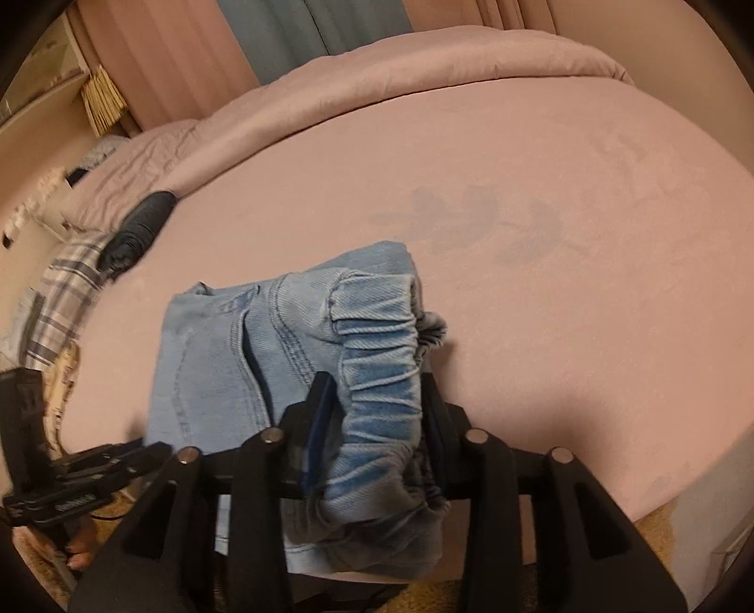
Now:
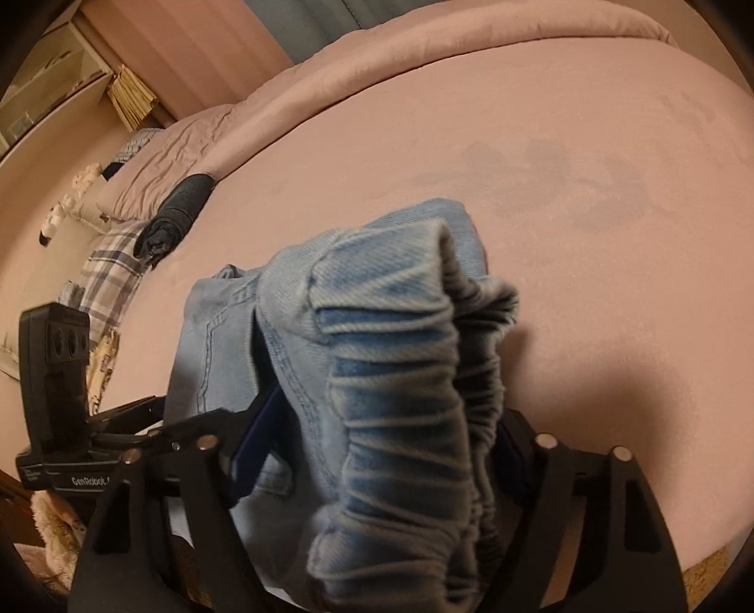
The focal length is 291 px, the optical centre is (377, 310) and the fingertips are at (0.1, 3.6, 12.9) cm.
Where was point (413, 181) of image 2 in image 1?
[367, 221]
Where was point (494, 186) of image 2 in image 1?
[433, 228]
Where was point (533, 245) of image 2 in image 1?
[460, 275]
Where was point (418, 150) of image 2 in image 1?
[373, 190]
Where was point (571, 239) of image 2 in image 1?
[491, 271]
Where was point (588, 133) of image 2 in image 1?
[519, 179]
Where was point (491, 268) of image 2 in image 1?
[424, 295]
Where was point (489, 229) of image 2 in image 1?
[425, 264]
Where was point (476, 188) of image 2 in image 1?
[418, 230]
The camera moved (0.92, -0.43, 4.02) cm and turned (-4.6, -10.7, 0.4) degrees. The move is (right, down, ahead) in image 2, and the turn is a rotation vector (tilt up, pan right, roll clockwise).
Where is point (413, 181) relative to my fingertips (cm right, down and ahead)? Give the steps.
Match in image 1: (367, 221)
Lens distortion: too large to triangulate
Depth by eye ≈ 19.7 cm
Right of the camera ≈ 2.7 cm
Down from the camera ≈ -9.4 cm
From the fingertips = (right, down, depth) - fingertips = (2.7, -9.4, 19.7) - (0.1, 3.6, 12.9) = (2.6, -13.0, 6.8) cm
Between the fingers? no
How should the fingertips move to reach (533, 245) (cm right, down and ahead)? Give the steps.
Match in image 1: (460, 275)
Lens distortion: too large to triangulate
Depth by eye ≈ 12.2 cm
Right of the camera ≈ 7.5 cm
Down from the camera ≈ -3.1 cm
From the fingertips = (right, down, depth) - fingertips = (7.5, -3.1, 12.2) - (0.1, 3.6, 12.9) = (7.4, -6.7, -0.7) cm
Between the fingers? no
